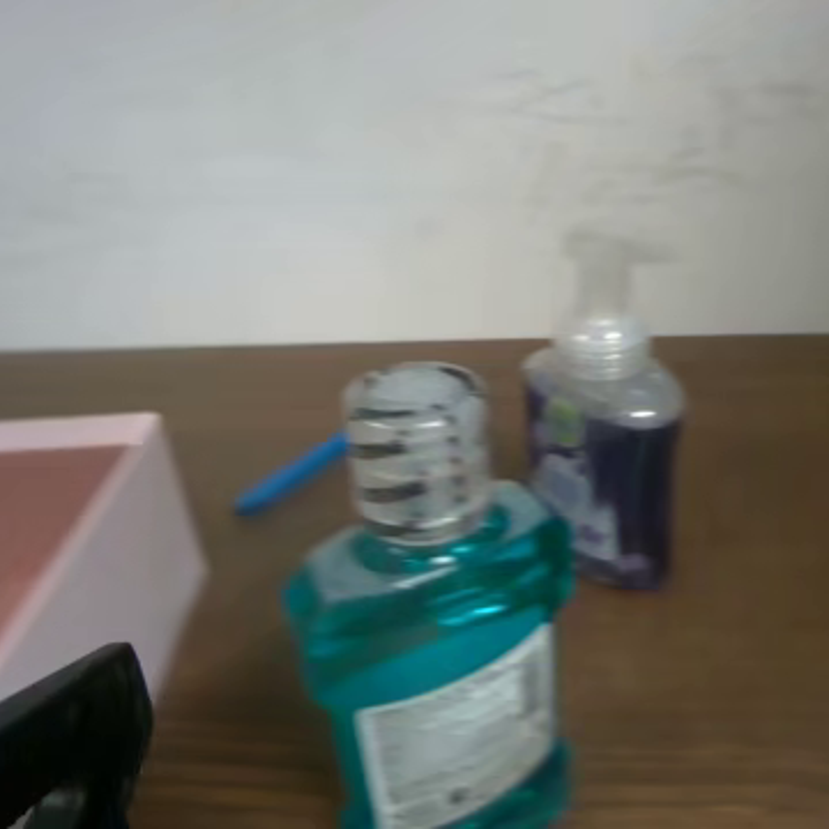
**Toward the teal bottle at pixel (427, 595): must the purple pump bottle at pixel (606, 399) shift left or right in the frame?**
left

**in the photo, does the purple pump bottle at pixel (606, 399) have to go down or up to get to the teal bottle at pixel (427, 595)?**
down

**Is the teal bottle at pixel (427, 595) supposed to come closer to the camera or go farther from the camera to get to the purple pump bottle at pixel (606, 399)?**
farther

